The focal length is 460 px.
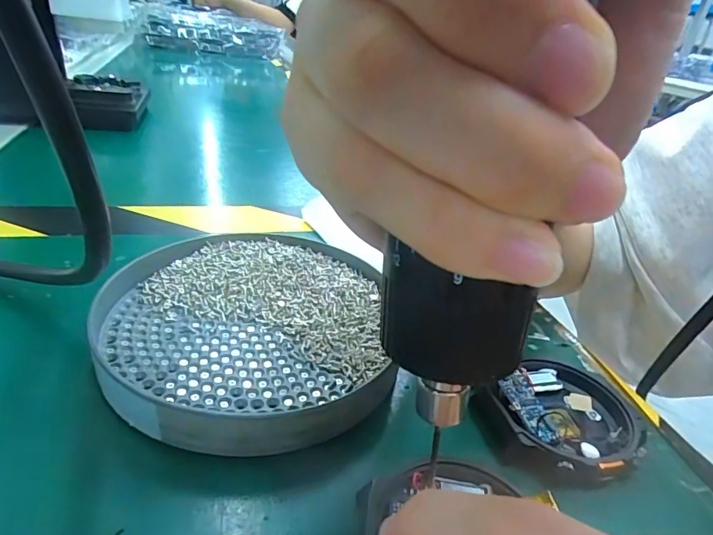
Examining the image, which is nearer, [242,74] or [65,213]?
[65,213]

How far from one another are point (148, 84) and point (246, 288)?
3.181 ft

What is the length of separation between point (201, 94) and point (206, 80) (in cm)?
4.0

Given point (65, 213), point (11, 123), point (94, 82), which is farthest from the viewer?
point (94, 82)

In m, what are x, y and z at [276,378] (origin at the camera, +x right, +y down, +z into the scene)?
(-0.028, 0.038, 0.157)

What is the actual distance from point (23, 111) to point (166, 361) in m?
0.350

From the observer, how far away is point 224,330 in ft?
0.576

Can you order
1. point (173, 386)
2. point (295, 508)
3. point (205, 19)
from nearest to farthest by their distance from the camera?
point (295, 508) → point (173, 386) → point (205, 19)

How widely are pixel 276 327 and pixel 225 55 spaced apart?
0.951 m

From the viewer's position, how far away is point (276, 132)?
45.06 inches

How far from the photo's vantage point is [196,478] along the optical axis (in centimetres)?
13.0

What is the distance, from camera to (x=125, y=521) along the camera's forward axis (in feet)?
0.385

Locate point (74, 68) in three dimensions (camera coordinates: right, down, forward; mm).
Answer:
(-398, -281, 647)

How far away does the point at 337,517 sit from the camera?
126 millimetres

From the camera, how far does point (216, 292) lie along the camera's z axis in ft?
0.623

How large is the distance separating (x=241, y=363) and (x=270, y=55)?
992 mm

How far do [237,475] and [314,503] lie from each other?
0.024 m

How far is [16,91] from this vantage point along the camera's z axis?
38.8 cm

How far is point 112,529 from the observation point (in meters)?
0.115

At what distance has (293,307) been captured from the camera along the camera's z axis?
18.8 cm

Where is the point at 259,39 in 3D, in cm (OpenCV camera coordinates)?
(-20.9, -49.4, 99.1)

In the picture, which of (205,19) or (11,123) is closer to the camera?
(11,123)

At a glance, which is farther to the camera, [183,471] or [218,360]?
[218,360]
